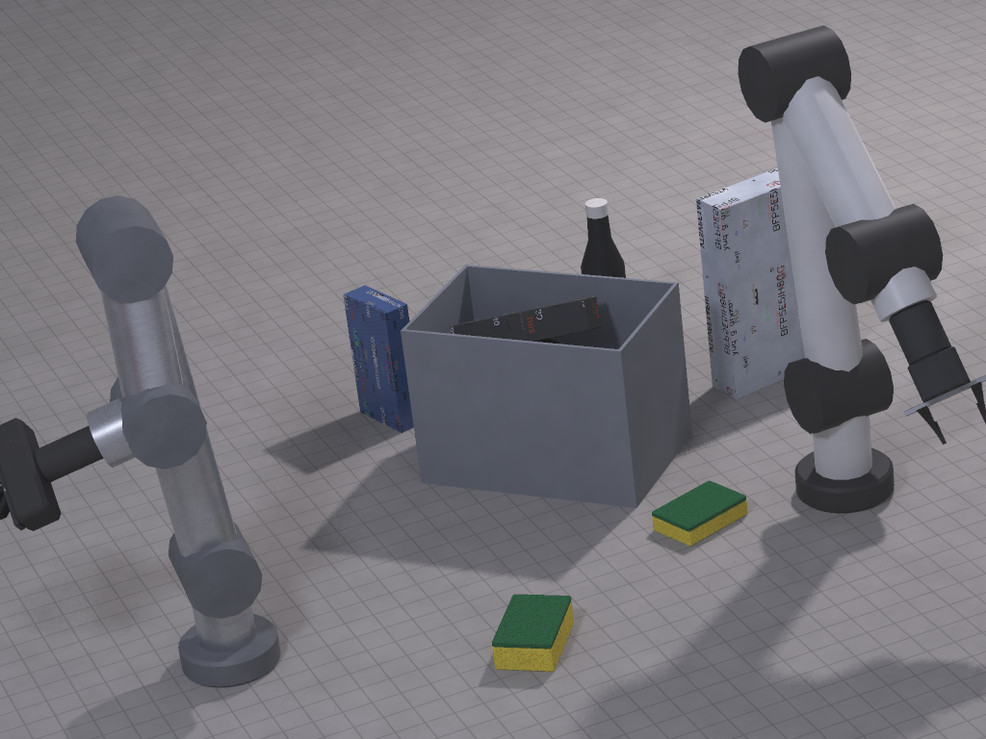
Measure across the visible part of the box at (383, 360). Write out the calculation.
Real size ~ 19.1 cm
Edge pixels: (373, 289), (393, 429)
Size in the image = sqrt((393 - 373)**2 + (429 - 289)**2) = 141 px
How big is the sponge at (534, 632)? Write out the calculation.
Real size ~ 8.4 cm
Edge pixels: (497, 631), (568, 634)
Size in the image = sqrt((568 - 497)**2 + (634 - 631)**2) = 71 px
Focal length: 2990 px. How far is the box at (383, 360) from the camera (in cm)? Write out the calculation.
Distance from the camera = focal length * real size / size in the image = 2990 * 19.1 / 141 = 405.0 cm
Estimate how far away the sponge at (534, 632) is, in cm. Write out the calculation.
Distance from the camera = focal length * real size / size in the image = 2990 * 8.4 / 71 = 353.7 cm
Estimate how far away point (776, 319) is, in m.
3.977
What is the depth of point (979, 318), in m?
4.119
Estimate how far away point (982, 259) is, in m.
4.290
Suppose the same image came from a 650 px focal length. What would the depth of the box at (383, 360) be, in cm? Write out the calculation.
Distance from the camera = focal length * real size / size in the image = 650 * 19.1 / 141 = 88.0 cm
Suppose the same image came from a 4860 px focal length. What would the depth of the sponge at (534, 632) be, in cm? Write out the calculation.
Distance from the camera = focal length * real size / size in the image = 4860 * 8.4 / 71 = 575.0 cm
